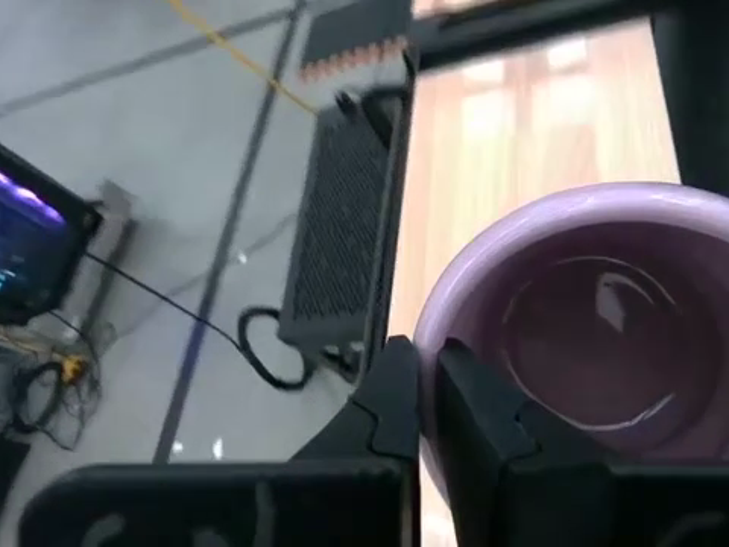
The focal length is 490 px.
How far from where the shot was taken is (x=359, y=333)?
34.91 inches

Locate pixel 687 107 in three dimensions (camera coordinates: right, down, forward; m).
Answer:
(0.335, -0.173, 0.496)

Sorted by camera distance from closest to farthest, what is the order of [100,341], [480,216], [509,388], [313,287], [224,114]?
[509,388]
[480,216]
[313,287]
[100,341]
[224,114]

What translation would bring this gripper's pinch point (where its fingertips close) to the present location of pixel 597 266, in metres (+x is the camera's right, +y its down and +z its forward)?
(0.053, -0.022, 0.030)

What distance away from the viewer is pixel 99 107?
10.047 feet

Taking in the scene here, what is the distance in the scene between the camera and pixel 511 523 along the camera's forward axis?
0.056 m

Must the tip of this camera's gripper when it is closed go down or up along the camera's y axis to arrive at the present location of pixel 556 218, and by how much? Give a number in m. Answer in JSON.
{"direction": "up", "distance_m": 0.031}

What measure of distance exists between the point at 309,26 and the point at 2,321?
1805mm

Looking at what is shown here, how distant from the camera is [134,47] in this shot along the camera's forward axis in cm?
324.0

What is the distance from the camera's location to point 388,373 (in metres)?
0.085

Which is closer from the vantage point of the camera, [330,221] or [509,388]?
[509,388]

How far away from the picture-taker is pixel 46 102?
343.6 centimetres

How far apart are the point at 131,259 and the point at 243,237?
24.60 inches

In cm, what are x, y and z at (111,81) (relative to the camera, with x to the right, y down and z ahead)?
(-159.9, -121.5, 315.0)

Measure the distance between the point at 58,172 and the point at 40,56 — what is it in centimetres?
165.8

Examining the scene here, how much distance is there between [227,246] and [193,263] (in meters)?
0.166

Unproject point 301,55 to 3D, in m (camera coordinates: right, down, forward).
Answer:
(-0.299, -1.037, 2.352)

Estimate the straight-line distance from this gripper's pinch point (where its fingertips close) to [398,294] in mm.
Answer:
256

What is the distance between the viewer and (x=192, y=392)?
1.721 metres

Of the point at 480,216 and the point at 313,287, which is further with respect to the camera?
the point at 313,287

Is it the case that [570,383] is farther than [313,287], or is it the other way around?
[313,287]

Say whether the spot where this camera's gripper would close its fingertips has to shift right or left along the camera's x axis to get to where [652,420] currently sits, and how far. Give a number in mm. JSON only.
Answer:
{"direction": "right", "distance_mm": 68}

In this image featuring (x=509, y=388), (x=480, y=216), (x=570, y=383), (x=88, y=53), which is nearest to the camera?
(x=509, y=388)

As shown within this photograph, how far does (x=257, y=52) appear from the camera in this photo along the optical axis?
2555mm

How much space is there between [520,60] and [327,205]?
2.185 ft

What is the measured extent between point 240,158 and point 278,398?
3.795 feet

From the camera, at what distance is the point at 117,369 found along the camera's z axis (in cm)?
193.1
